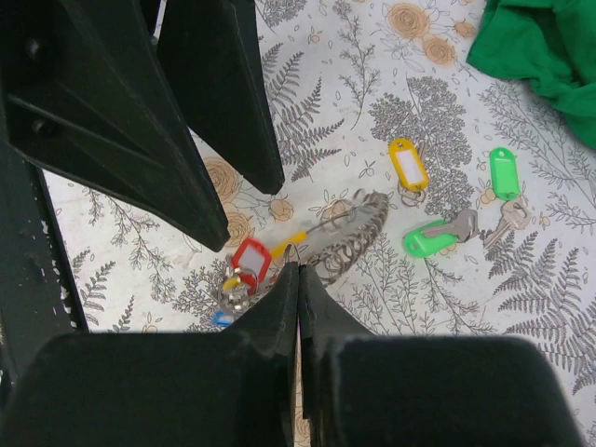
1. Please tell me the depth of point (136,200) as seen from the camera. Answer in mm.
approx. 132 millimetres
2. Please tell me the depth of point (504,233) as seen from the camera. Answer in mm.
approx. 293 millimetres
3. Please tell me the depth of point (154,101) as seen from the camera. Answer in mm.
approx. 103 millimetres
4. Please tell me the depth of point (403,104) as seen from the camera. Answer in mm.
approx. 312 millimetres
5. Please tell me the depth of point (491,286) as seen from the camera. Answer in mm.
approx. 283 millimetres
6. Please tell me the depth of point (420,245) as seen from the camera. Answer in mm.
approx. 272 millimetres
